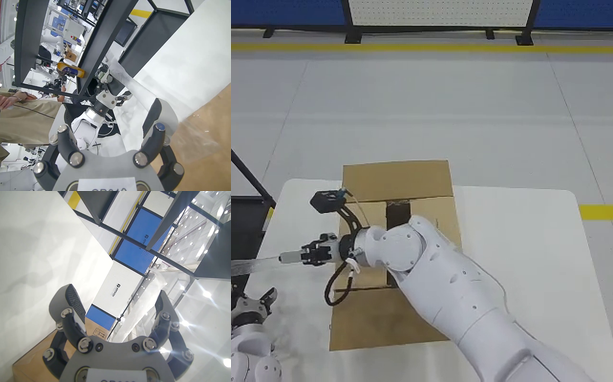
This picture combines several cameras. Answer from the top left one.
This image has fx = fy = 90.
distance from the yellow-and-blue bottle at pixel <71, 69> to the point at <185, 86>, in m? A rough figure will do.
0.61 m.
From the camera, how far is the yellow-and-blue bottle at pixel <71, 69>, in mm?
575 mm.
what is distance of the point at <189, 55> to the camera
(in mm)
261 mm.
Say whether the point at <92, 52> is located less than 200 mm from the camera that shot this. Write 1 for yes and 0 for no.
0
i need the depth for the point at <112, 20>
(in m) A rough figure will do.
0.44 m.
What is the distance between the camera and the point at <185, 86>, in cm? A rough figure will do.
26 cm.
